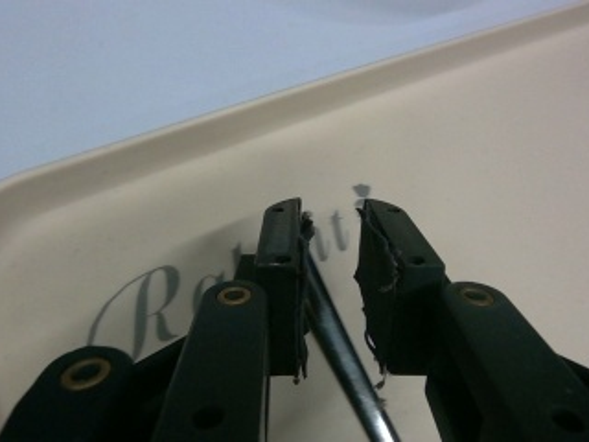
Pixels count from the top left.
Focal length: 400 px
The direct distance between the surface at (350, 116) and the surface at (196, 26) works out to 0.072 m.
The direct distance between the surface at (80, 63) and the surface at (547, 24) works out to 0.215 m.
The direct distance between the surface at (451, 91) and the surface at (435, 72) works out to 0.011 m.
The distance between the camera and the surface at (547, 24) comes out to 0.198 m.
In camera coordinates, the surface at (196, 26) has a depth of 0.159 m.
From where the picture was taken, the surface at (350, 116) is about 0.153 m away.
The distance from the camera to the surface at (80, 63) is 0.139 m.
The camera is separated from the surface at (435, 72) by 0.170 m.
